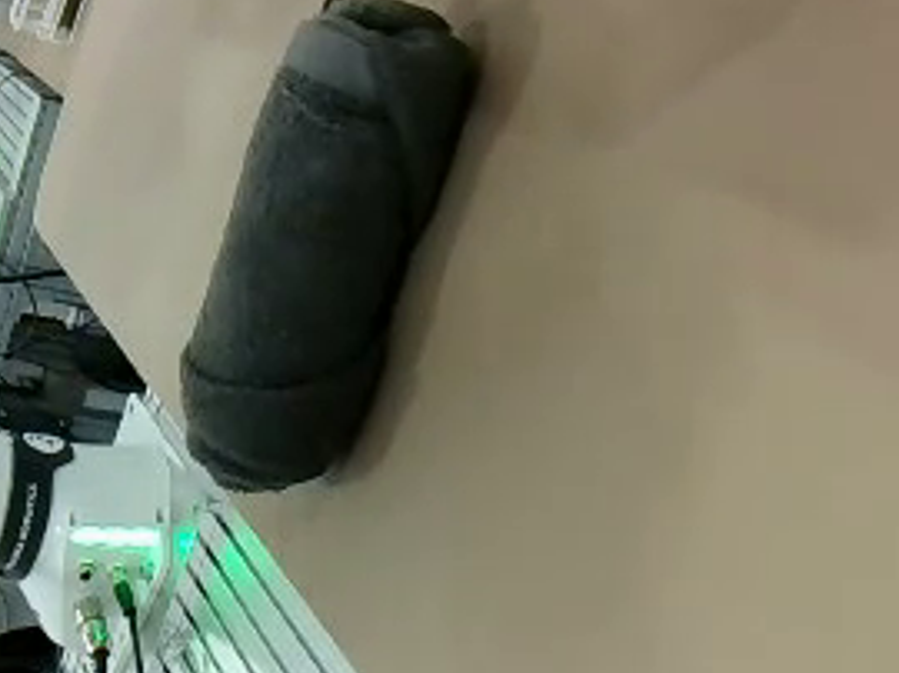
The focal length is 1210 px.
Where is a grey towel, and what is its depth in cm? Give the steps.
Position in the image: (324, 234)
Endpoints: (240, 488), (402, 1)
Size in pixels = sqrt((402 - 240)^2 + (488 - 1)^2) = 513 px
Physical size: about 21.2 cm
Distance = focal length * physical size / size in pixels = 1210 * 21.2 / 513 = 50.0 cm
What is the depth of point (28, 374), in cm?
235.5
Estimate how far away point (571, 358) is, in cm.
40.9
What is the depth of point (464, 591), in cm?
44.2
